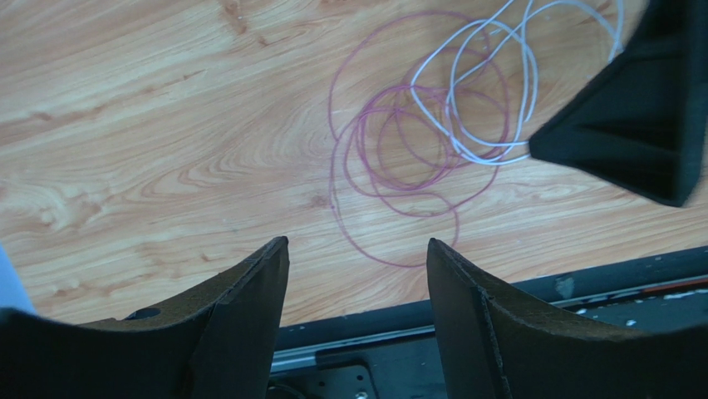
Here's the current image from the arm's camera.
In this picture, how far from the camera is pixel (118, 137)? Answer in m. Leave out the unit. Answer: 0.331
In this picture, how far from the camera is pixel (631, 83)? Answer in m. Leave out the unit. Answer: 0.143
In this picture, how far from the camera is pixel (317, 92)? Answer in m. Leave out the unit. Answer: 0.301
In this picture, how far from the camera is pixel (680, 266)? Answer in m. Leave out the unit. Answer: 0.307
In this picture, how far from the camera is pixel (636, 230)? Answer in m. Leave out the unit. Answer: 0.300
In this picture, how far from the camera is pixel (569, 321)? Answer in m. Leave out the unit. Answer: 0.069
